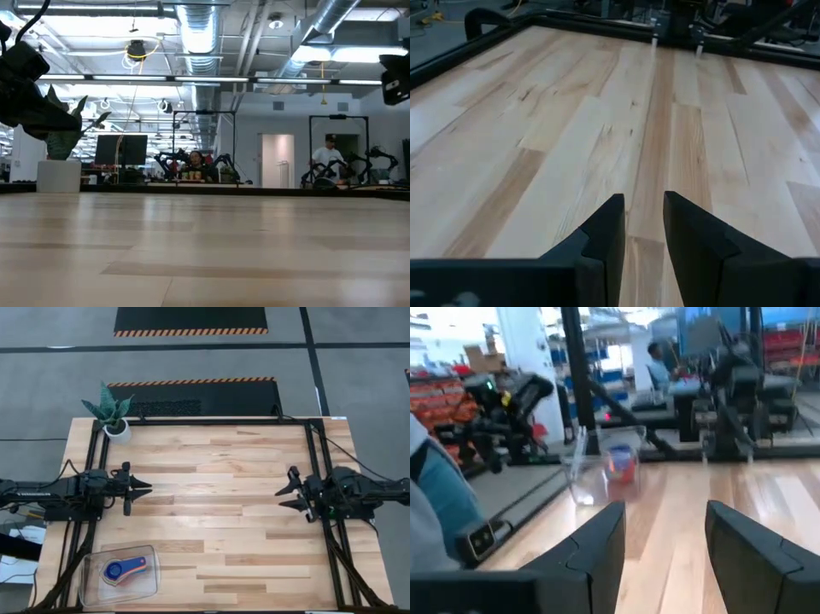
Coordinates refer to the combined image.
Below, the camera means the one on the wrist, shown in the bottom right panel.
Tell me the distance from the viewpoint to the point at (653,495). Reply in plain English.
The point at (653,495) is at a depth of 595 mm.
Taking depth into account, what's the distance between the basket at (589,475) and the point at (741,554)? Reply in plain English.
The basket at (589,475) and the point at (741,554) sit about 505 mm from each other.
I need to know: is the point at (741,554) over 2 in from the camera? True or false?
True.
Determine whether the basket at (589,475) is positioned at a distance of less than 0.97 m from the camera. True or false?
True.
